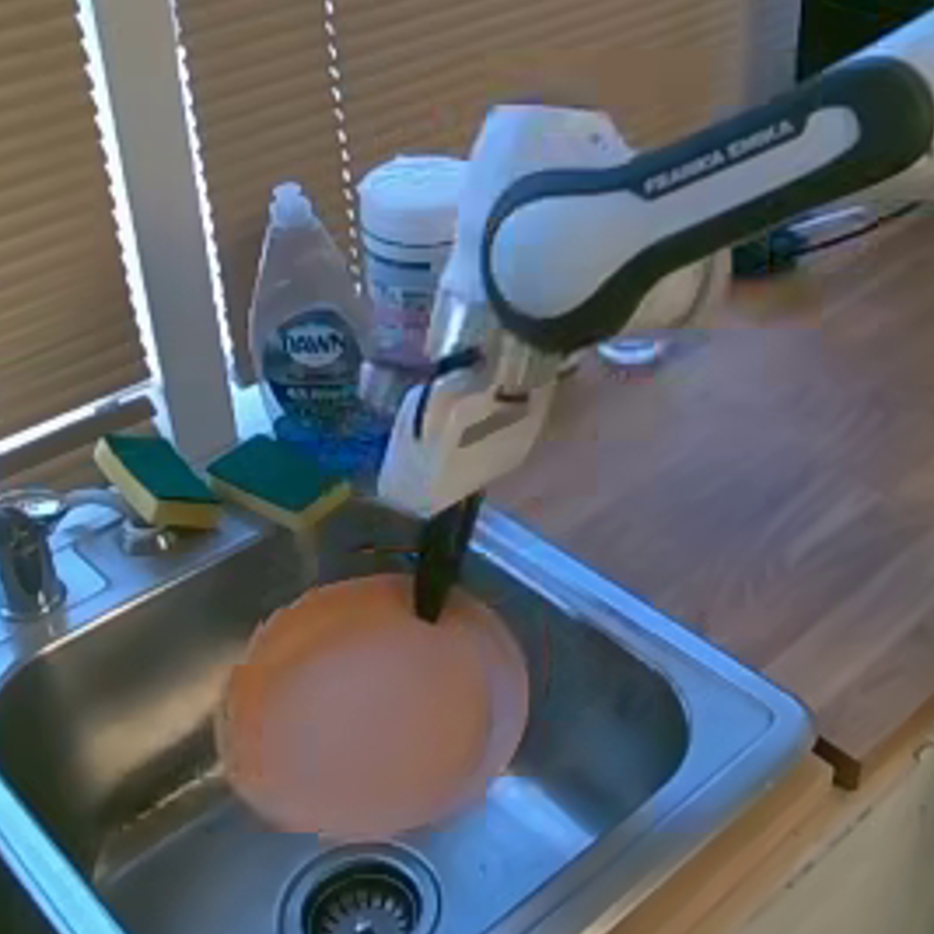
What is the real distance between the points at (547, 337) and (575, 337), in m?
0.017
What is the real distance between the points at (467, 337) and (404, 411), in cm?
6.8
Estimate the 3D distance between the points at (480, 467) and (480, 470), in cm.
0.3
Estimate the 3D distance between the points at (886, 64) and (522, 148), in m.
0.239
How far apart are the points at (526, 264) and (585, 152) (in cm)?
13.0
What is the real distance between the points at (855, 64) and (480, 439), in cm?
33.8
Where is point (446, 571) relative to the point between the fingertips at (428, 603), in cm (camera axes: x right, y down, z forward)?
1.3, -2.5, -2.1
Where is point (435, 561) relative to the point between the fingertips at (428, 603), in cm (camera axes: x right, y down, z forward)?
0.6, -3.2, -2.0
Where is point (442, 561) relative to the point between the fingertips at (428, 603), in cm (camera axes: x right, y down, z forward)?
1.1, -3.2, -2.2
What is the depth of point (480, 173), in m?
0.877
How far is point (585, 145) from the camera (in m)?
0.864
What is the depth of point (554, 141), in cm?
86.0
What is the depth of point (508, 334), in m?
0.881
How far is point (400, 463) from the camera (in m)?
0.848
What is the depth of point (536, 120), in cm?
86.1
